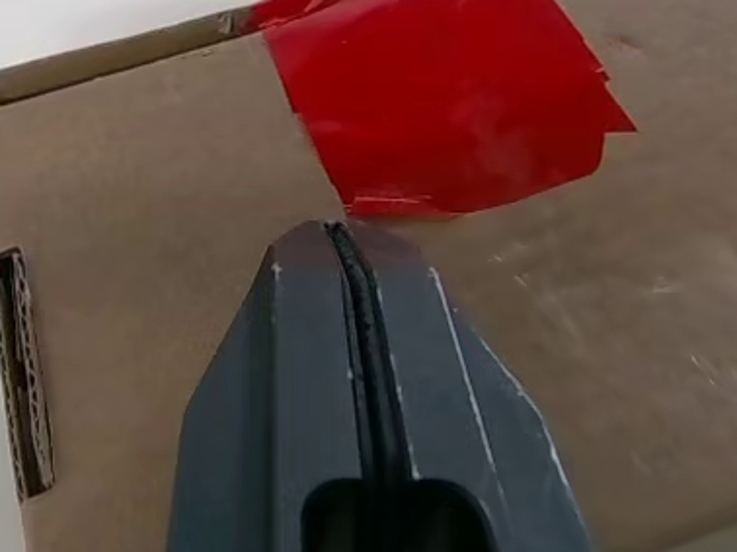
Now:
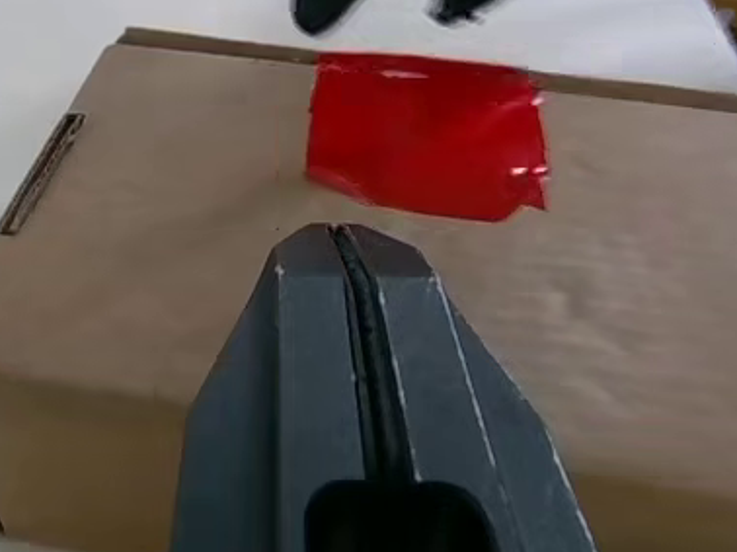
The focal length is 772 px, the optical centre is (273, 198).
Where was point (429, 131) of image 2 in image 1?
moved
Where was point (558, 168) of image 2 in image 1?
moved
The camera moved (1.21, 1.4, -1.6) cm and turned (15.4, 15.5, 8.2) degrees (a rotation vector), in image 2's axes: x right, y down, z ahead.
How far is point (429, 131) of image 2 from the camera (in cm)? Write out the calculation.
Same point in image 1: it moved, so can't triangulate
Estimated depth ≈ 13.8 cm
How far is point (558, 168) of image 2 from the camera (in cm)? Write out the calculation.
Same point in image 1: it moved, so can't triangulate
Estimated depth ≈ 13.5 cm
